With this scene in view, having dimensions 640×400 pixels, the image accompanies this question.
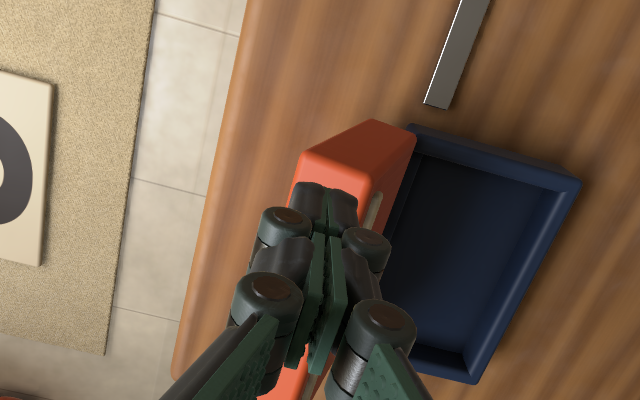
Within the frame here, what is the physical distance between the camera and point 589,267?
0.544 metres

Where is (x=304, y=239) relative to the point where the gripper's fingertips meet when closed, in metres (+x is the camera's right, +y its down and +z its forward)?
(-0.004, -0.001, -0.033)

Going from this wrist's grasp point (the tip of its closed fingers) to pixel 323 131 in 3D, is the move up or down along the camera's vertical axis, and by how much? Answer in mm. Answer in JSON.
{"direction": "up", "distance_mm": 81}

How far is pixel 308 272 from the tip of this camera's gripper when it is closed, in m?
0.044

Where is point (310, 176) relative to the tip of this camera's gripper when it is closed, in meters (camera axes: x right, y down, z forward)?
(-0.005, -0.027, 0.124)

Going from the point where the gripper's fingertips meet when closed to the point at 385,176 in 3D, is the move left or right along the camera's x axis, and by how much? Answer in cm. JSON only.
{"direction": "right", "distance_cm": 4.4}

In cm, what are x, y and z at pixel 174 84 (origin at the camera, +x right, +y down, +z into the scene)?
(-37.9, -30.1, 126.1)

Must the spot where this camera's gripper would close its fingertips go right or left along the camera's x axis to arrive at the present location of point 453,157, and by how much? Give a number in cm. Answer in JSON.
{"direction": "right", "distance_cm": 12.3}

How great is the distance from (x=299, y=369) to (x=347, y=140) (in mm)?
165

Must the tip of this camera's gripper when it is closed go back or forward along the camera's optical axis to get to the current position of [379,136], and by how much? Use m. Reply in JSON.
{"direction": "forward", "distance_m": 0.211}

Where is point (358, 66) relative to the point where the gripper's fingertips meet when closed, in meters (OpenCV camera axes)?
(0.037, -0.140, 0.290)

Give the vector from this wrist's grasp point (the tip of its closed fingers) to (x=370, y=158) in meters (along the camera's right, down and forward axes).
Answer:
(0.034, -0.040, 0.146)

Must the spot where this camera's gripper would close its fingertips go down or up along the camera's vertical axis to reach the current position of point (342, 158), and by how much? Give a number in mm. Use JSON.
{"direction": "up", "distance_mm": 38}

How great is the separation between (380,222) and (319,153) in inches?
5.28

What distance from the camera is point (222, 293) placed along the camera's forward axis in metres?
0.562

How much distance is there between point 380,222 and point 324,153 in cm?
13.1

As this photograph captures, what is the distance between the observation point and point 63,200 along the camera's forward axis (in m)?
1.375

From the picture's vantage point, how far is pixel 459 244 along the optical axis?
0.514 m

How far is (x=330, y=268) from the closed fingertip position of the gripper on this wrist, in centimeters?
4.2

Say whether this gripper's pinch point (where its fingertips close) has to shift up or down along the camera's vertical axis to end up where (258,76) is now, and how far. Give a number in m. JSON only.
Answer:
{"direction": "up", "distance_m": 0.132}
